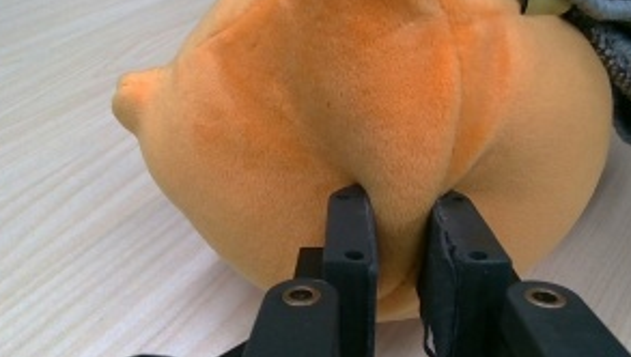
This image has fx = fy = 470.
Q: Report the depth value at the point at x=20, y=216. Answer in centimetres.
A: 20.8 centimetres
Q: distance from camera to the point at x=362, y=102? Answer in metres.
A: 0.109 metres
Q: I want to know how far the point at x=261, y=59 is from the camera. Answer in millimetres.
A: 105 millimetres
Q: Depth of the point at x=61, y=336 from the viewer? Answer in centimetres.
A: 16.7 centimetres
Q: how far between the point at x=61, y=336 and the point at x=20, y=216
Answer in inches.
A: 2.7 inches
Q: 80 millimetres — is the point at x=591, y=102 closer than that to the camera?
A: No
